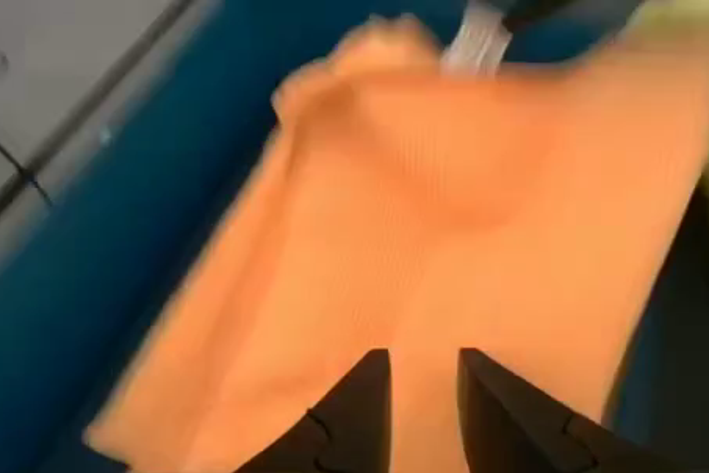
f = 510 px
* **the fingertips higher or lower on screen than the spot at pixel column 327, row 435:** higher
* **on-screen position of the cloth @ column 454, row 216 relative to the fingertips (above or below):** above
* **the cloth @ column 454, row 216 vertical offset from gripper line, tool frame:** up: 0.022 metres
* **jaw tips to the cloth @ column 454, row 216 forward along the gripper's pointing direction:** 0.060 metres
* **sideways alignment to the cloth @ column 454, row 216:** right: 0.013 metres
